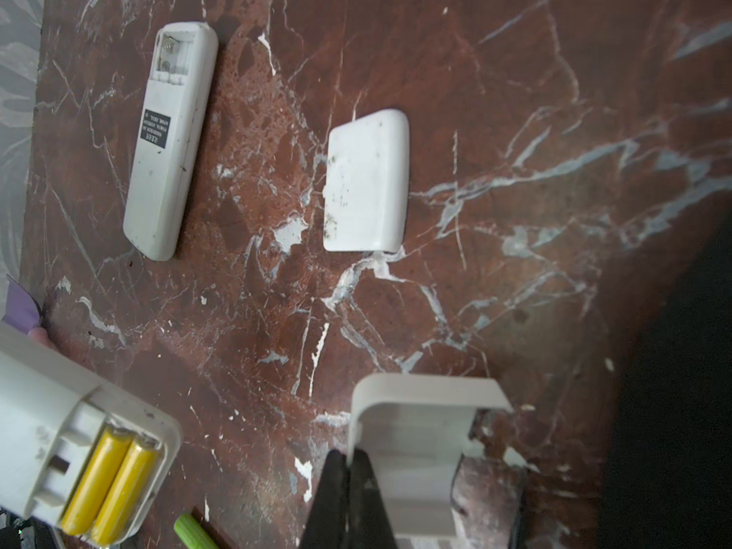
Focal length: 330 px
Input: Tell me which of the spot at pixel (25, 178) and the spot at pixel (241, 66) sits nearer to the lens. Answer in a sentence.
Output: Of the two, the spot at pixel (25, 178) and the spot at pixel (241, 66), the one nearest the camera is the spot at pixel (241, 66).
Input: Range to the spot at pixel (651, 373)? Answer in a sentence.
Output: In camera coordinates, the spot at pixel (651, 373) has a depth of 78mm.
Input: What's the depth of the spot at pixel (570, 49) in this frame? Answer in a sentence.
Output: The image puts the spot at pixel (570, 49) at a depth of 98mm.
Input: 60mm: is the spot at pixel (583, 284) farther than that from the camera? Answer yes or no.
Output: Yes
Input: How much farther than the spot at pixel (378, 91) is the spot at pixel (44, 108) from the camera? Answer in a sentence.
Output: The spot at pixel (44, 108) sits deeper in the scene than the spot at pixel (378, 91), by 272mm.
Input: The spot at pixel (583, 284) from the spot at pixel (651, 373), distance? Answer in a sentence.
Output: distance from the spot at pixel (583, 284) to the spot at pixel (651, 373) is roughly 25mm
